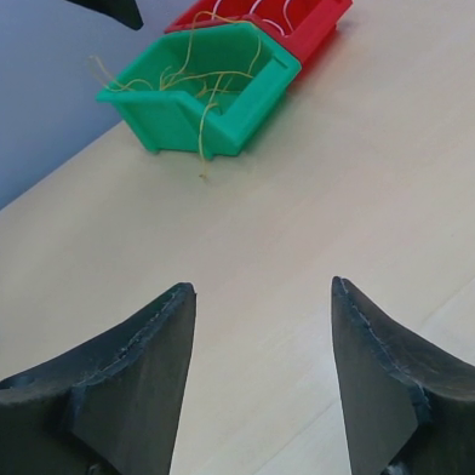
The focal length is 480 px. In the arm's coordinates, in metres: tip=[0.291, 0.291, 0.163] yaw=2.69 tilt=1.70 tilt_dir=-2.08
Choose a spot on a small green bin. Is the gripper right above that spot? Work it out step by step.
Small green bin: pixel (164, 118)
Spot straight below the gripper: (376, 462)
Offset right in the image ≈ -0.134 m
Offset up in the image ≈ 0.308 m
Image right, in the arm's axes = (cos(yaw), sin(yaw)) = (cos(2.69), sin(2.69)) = (-0.900, 0.436)
Image up, in the arm's axes = (-sin(yaw), cos(yaw)) = (-0.436, -0.900)
Move = offset right × image right + offset up × image up = -0.134 × (-0.900, 0.436) + 0.308 × (-0.436, -0.900) = (-0.014, -0.336) m
New position = tip + move = (0.291, 0.291) + (-0.014, -0.336) = (0.277, -0.045) m
Distance to move = √((-0.014)² + (-0.336)²) = 0.336 m
Lined up (within 0.02 m)? 0.336 ≥ 0.02, so no
